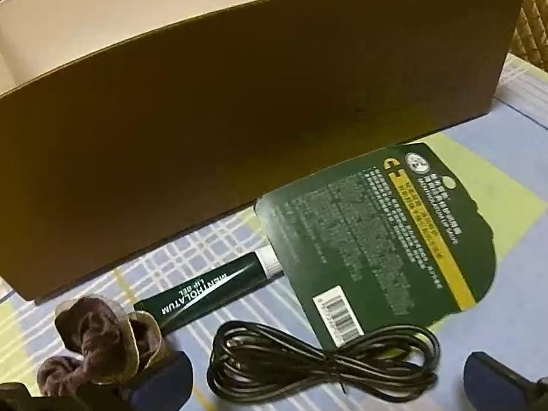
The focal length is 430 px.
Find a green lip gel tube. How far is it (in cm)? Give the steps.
Position in the image: (202, 291)
Edges: (201, 274), (217, 309)
Size in pixels = √((217 − 201)² + (309 − 274)²) = 38 px
True size ≈ 1.8 cm
Depth = focal length × true size ÷ size in pixels = 430 × 1.8 ÷ 38 = 20.4 cm
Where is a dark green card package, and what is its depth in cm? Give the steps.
Position in the image: (385, 249)
Edges: (348, 161), (420, 326)
Size in pixels = √((420 − 348)² + (326 − 161)²) = 180 px
True size ≈ 8.6 cm
Depth = focal length × true size ÷ size in pixels = 430 × 8.6 ÷ 180 = 20.5 cm
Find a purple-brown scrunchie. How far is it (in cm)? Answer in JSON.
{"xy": [95, 344], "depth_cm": 15.3}
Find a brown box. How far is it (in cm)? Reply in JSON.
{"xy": [220, 114], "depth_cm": 18.1}
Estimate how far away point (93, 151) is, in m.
0.158
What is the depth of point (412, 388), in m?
0.175
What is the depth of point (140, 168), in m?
0.179
